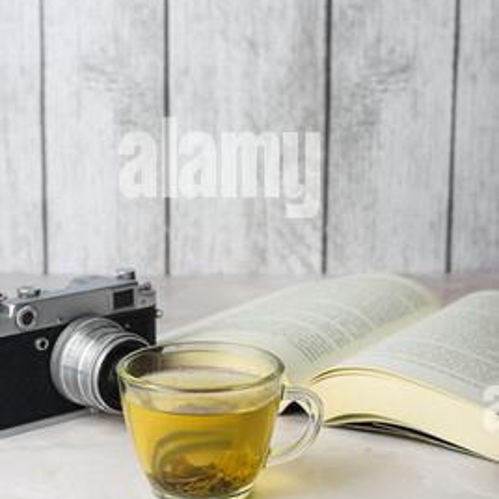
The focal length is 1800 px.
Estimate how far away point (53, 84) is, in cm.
154.2
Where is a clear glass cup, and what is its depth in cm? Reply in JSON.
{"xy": [209, 418], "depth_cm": 92.8}
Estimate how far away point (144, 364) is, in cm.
97.7
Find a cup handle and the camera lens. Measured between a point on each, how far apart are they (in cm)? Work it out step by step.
Cup handle: pixel (310, 425), depth ≈ 97.3 cm
Camera lens: pixel (92, 362), depth ≈ 102.9 cm
Offset across the image ≈ 12.5 cm
Depth offset = 102.9 - 97.3 = 5.6 cm
Straight-line distance = sqrt(offset across the image^2 + depth offset^2) = sqrt(12.5^2 + 5.6^2) = 13.7 cm
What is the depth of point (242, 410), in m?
0.930
